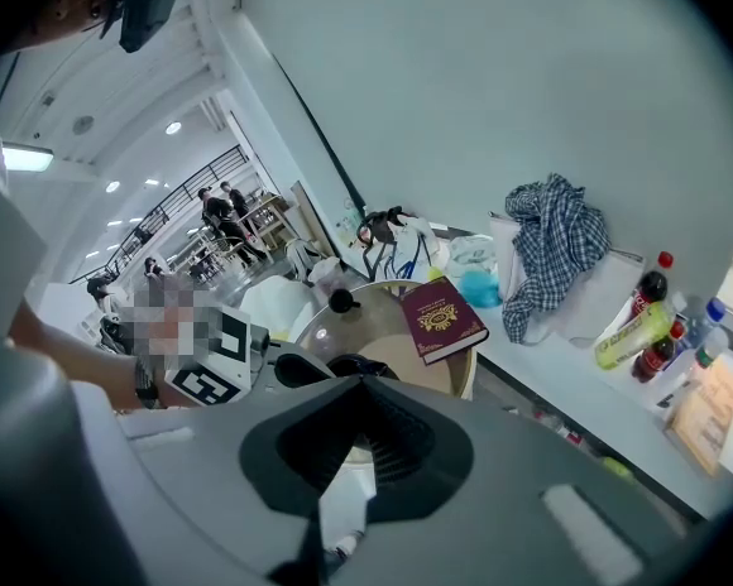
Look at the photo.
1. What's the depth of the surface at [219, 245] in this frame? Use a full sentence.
The camera depth at the surface at [219, 245] is 2804 mm.
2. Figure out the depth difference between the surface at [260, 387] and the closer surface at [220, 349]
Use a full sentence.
From the viewpoint, the surface at [260, 387] is farther than the surface at [220, 349] by approximately 37 mm.
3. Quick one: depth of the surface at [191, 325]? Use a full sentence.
The surface at [191, 325] appears at a camera distance of 134 mm.
